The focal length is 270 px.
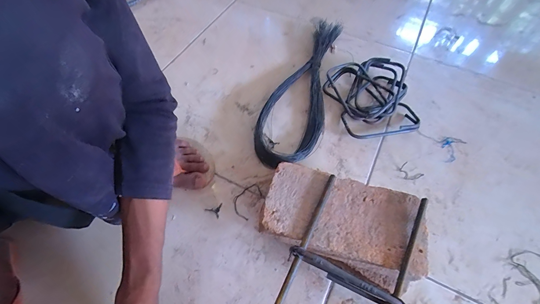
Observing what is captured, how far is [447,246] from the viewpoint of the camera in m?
0.423

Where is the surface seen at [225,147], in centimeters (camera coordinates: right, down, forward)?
(-8.5, -0.9, 51.5)

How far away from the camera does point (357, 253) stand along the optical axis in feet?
1.073

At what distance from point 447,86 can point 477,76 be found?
0.097 metres

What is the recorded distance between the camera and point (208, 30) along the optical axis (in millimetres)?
677

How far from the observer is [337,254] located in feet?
1.117

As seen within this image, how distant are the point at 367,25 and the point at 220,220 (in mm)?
588

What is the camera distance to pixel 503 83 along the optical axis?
2.024 feet

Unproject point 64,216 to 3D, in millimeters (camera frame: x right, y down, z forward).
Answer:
(-266, 83, 349)

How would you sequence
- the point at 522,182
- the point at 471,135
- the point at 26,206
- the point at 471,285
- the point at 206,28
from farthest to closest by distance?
the point at 206,28 > the point at 471,135 > the point at 522,182 > the point at 471,285 > the point at 26,206

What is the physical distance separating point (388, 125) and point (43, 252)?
645mm

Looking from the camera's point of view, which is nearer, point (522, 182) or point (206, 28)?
point (522, 182)

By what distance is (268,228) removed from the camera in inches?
13.58

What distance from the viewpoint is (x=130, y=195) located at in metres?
0.313

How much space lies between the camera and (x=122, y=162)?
1.026 ft

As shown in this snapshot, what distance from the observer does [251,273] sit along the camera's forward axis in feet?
1.322

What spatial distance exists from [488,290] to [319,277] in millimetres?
245

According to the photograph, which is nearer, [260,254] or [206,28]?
[260,254]

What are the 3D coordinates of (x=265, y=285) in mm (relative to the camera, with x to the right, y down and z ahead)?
(-7, 195, 395)

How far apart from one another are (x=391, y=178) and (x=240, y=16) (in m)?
0.547

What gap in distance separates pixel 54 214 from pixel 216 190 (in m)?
0.219

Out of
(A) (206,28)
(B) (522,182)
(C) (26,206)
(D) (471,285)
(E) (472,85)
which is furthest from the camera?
(A) (206,28)

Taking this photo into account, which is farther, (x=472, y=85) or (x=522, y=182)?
(x=472, y=85)
